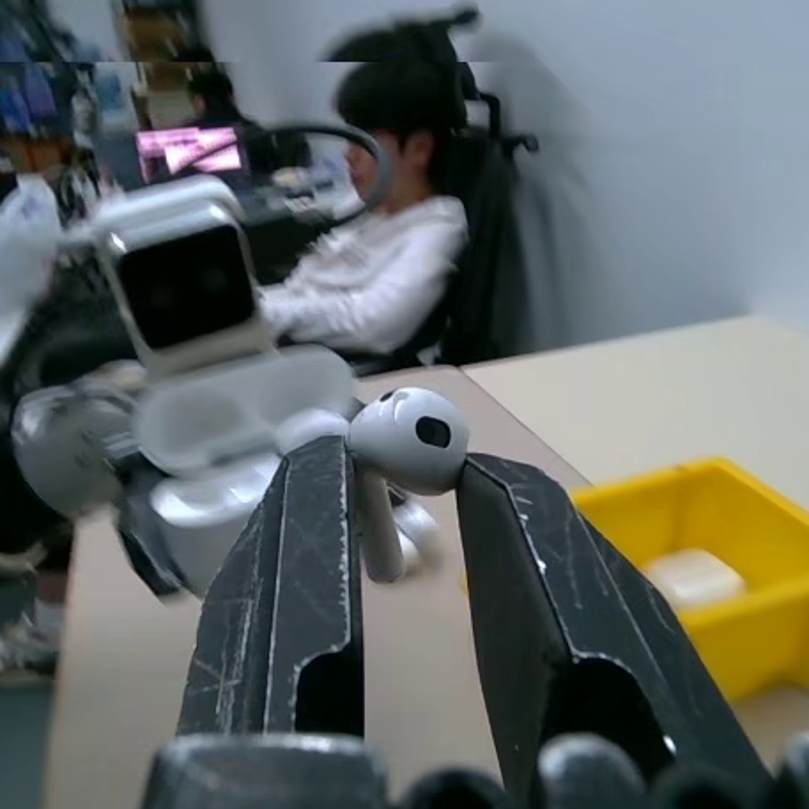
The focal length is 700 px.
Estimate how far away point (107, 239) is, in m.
0.204
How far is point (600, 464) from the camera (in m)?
0.558
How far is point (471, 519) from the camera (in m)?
0.090
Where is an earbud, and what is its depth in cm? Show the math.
Location: (409, 434)
Opposite edges: (389, 481), (433, 394)
Size in pixels = sqrt((433 - 389)**2 + (481 - 394)**2) = 97 px
True size ~ 1.4 cm
Distance = focal length * true size / size in pixels = 700 * 1.4 / 97 = 10.1 cm
